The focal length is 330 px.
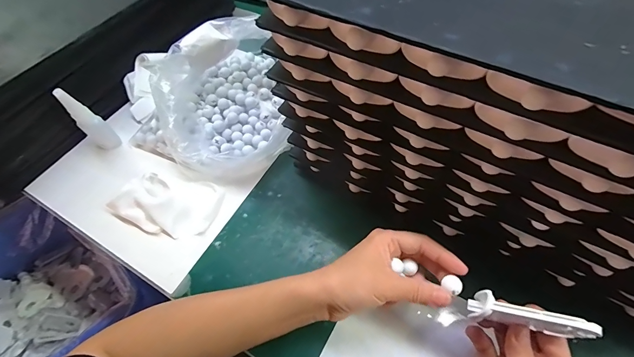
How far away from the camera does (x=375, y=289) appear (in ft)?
0.92

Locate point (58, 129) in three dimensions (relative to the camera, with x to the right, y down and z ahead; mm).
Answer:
(-365, -69, 463)

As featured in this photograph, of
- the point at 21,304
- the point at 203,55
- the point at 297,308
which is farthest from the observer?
the point at 21,304

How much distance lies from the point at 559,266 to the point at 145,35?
655 millimetres

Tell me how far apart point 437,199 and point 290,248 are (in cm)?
18.0

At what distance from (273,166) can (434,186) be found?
0.21m

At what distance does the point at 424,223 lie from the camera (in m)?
0.39

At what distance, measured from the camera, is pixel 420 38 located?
0.653 ft

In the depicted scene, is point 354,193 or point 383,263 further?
point 354,193

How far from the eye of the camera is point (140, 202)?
403 mm

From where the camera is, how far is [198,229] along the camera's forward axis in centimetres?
40.5

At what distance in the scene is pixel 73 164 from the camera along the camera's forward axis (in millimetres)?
481

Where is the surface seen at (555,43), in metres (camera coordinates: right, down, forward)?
(0.138, -0.078, 0.190)

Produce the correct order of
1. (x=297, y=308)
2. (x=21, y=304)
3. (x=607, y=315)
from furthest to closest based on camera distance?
(x=21, y=304) → (x=607, y=315) → (x=297, y=308)

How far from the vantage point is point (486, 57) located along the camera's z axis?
0.19 metres

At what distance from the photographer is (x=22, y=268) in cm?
83.0

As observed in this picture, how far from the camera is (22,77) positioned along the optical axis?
40.0 centimetres

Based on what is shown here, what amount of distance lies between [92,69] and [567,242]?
624mm

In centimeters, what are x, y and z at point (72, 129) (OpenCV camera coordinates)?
(-35.5, -7.2, 47.6)

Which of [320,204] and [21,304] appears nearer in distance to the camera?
[320,204]

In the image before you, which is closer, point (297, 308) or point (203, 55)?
point (297, 308)

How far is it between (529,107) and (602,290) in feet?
0.83

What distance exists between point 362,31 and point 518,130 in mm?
124
